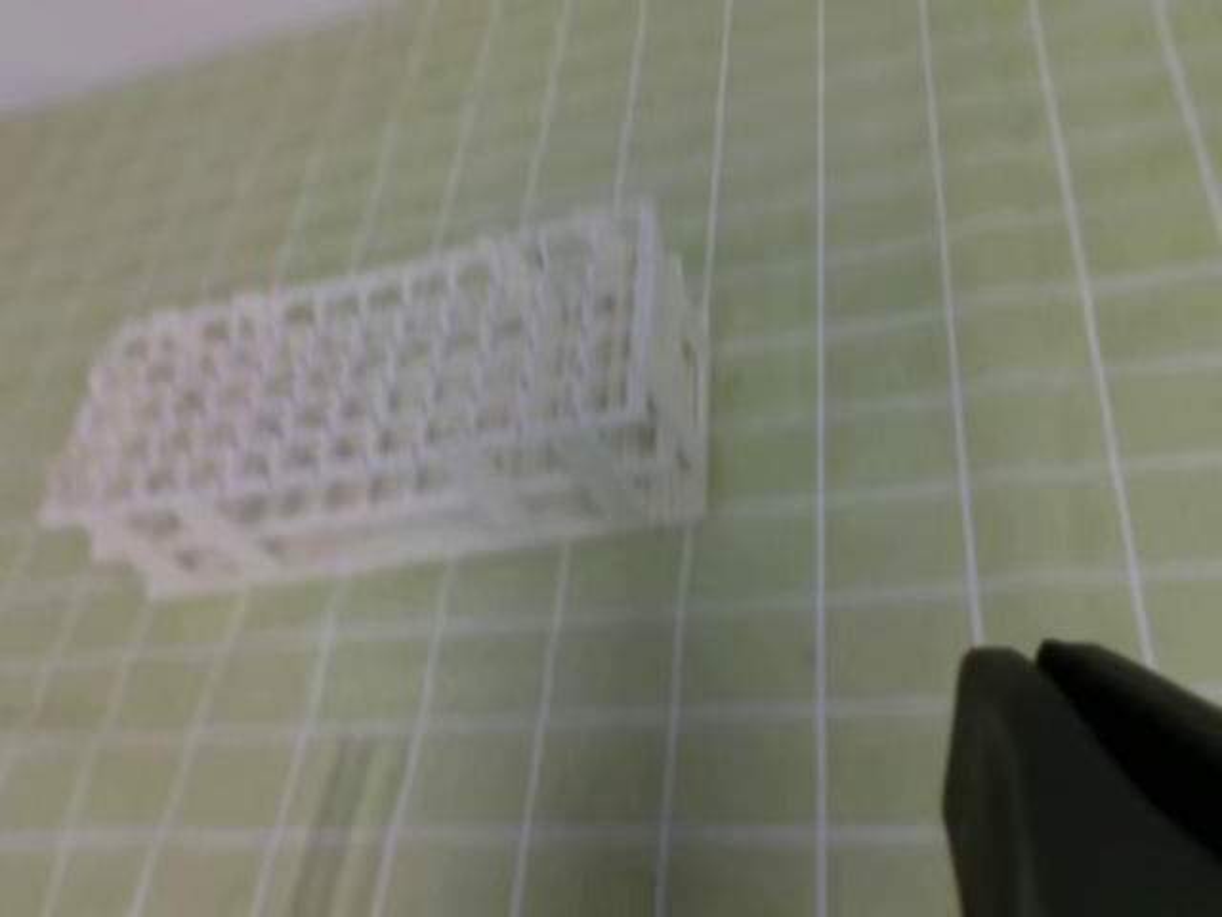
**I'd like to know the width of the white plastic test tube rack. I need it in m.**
0.116

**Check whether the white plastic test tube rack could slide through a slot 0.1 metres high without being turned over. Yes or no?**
yes

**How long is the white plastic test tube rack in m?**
0.256

